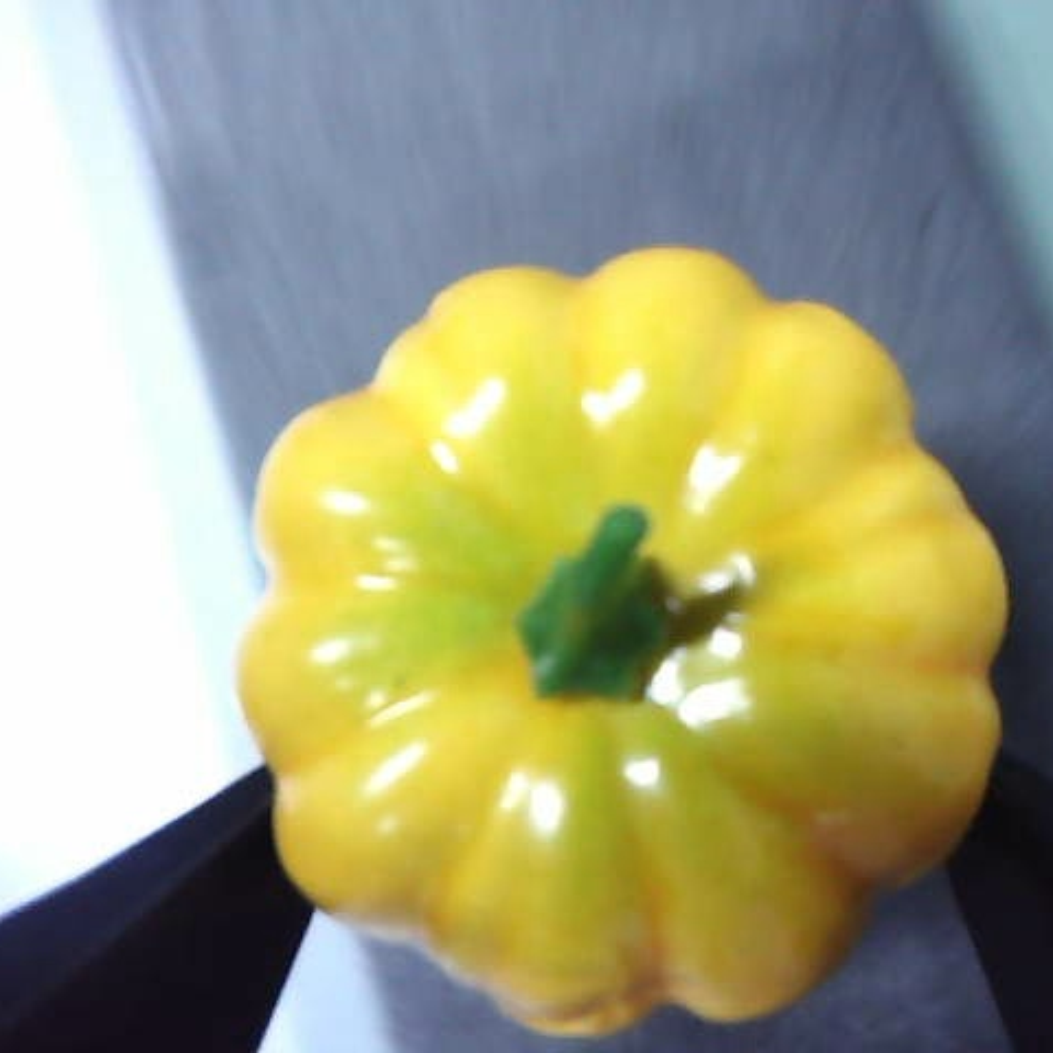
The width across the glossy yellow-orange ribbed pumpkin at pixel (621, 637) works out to 7.6 centimeters.
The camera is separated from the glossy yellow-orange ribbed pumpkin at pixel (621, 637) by 9.0 centimeters.
